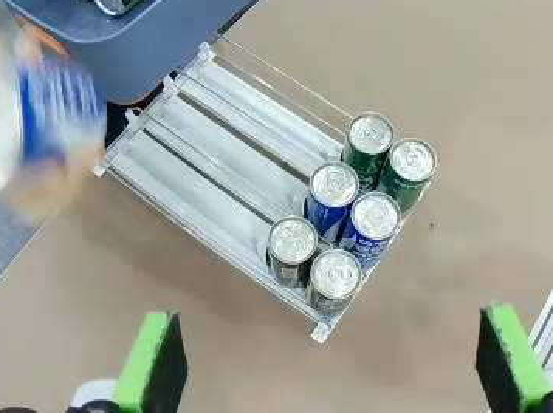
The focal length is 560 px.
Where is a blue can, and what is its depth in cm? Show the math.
Pixel: (335, 186)
Endpoints: (309, 191), (348, 208)
Span in pixels = √((348 − 309)² + (208 − 191)²) = 43 px
Actual span ≈ 4.5 cm
Distance = focal length × actual span / span in pixels = 560 × 4.5 / 43 = 58.6 cm
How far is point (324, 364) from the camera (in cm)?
62.7
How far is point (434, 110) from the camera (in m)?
0.798
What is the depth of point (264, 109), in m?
0.766
